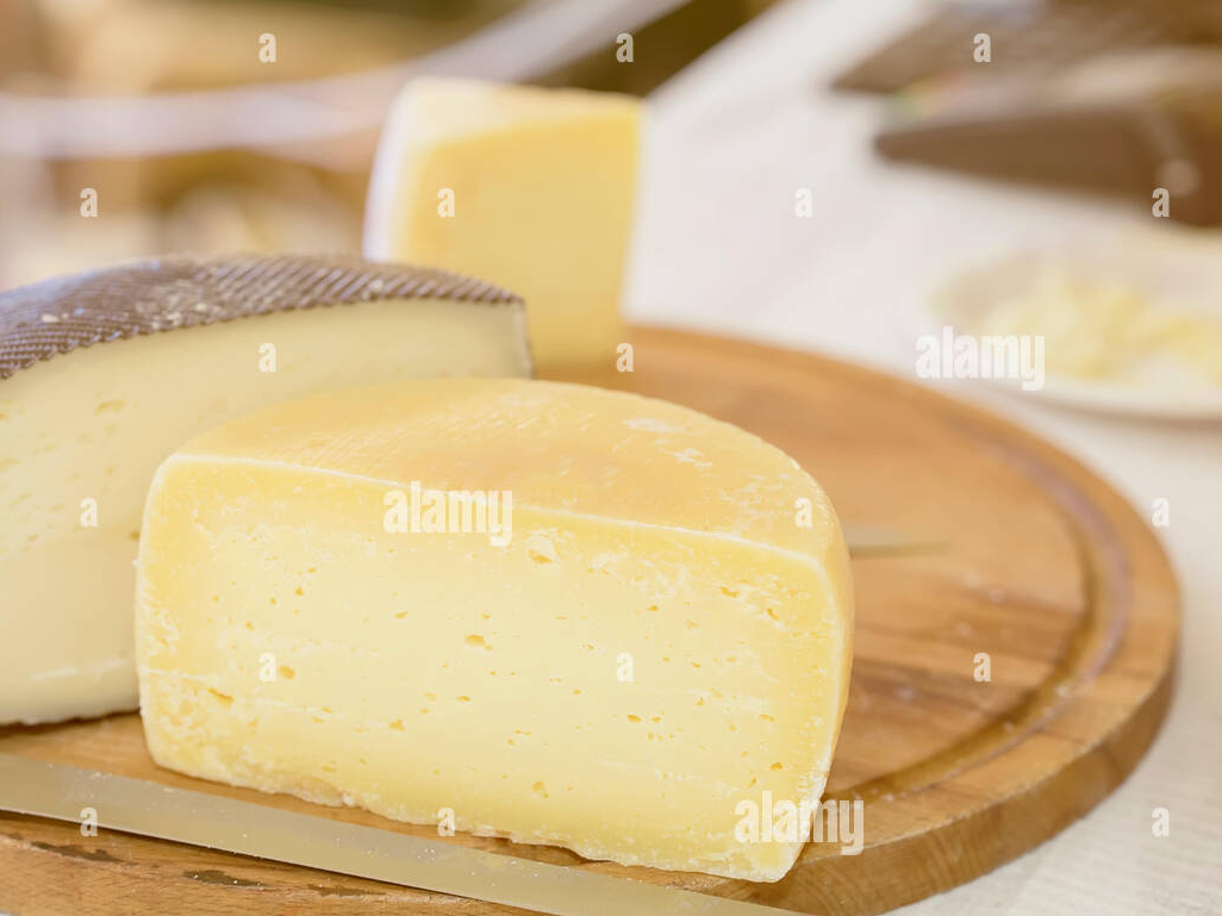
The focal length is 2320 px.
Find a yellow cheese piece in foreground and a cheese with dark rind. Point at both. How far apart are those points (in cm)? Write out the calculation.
Yellow cheese piece in foreground: pixel (503, 622), depth ≈ 48.6 cm
Cheese with dark rind: pixel (175, 325), depth ≈ 52.4 cm
Difference across the image ≈ 9.8 cm
Depth difference = 52.4 - 48.6 = 3.8 cm
Straight-line distance = √(difference across the image² + depth difference²) = √(9.8² + 3.8²) = 10.5 cm
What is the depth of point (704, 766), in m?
0.485
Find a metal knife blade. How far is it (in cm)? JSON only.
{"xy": [500, 874], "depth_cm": 47.9}
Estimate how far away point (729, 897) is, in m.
0.483
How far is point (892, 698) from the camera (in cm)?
54.2
